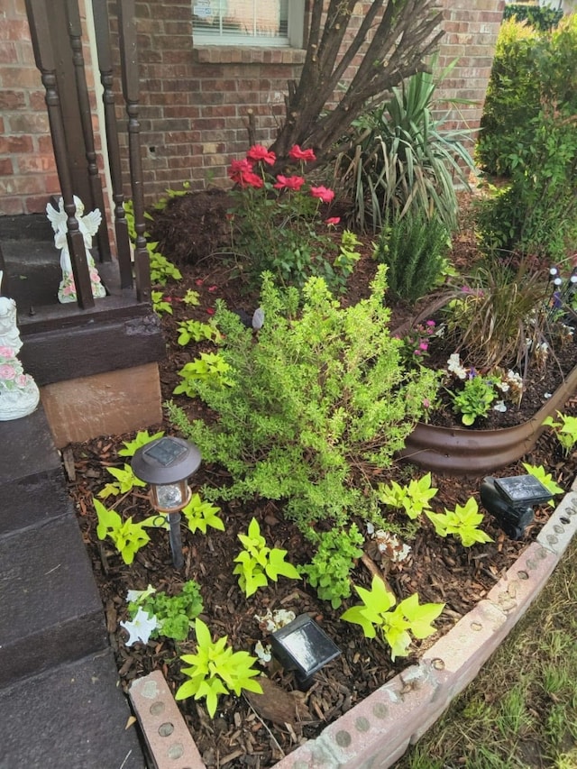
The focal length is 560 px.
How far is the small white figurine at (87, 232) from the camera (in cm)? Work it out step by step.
Endpoints: (61, 197), (76, 302)
True size ≈ 37.9 cm
Apparent size = √((76 - 61)² + (302 - 197)²) = 106 px
Distance from the camera = focal length × true size / apparent size = 560 × 37.9 / 106 = 200.2 cm
